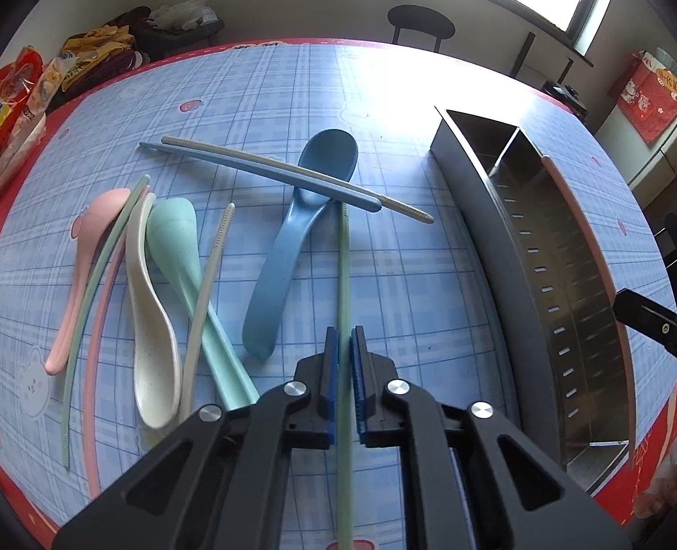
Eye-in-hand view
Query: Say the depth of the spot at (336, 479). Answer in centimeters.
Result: It's 10.2cm away.
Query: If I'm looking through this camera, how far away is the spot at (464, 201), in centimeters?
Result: The spot at (464, 201) sits about 16.6cm away.
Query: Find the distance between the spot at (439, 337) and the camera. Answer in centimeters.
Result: Roughly 13.6cm from the viewpoint.
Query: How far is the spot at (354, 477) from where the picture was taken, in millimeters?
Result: The camera is 103mm from the spot at (354, 477).
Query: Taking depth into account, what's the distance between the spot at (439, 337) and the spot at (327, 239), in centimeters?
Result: About 8.4cm.
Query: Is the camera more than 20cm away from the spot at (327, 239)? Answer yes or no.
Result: No.
